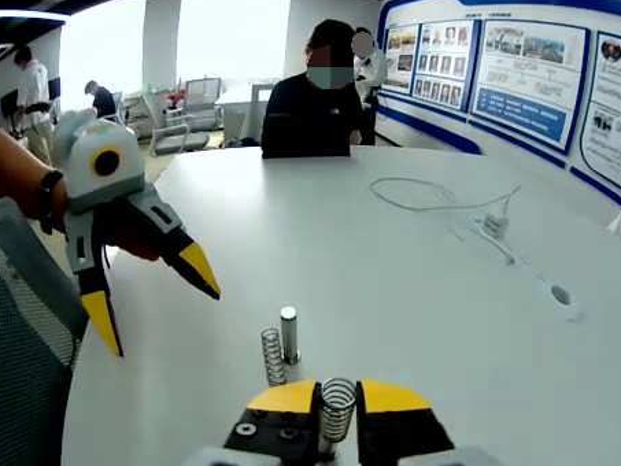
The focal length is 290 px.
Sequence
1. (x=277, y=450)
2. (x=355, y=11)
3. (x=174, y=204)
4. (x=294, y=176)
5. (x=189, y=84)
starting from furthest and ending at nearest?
1. (x=355, y=11)
2. (x=189, y=84)
3. (x=294, y=176)
4. (x=174, y=204)
5. (x=277, y=450)

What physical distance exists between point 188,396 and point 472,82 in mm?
3122

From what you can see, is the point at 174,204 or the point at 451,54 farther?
the point at 451,54

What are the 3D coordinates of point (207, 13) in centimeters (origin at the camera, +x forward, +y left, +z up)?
(321.6, 163.5, 329.9)

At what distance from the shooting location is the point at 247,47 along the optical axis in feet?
11.990

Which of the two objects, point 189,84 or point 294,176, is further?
point 189,84

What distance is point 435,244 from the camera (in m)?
0.391

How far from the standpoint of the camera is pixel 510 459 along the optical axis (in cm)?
12.8

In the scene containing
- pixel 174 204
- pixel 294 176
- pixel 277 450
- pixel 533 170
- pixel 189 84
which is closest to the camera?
pixel 277 450

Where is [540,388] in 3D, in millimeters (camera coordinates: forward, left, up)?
(178, -215, -147)

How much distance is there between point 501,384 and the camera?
7.57 inches

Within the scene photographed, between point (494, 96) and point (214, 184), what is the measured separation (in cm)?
262.2

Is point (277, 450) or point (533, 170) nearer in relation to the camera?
point (277, 450)

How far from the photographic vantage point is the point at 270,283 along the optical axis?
31.1cm

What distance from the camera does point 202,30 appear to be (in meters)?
3.353

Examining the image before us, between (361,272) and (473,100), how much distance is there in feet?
9.297

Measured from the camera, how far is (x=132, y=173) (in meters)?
0.211

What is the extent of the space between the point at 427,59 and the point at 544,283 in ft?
11.603

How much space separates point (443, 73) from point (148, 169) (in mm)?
3517

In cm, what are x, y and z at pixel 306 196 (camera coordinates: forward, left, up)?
(50.5, 0.8, 6.4)

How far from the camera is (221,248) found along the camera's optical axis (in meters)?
0.361

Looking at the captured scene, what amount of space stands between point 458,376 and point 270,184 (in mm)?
454

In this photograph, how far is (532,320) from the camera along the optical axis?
257mm
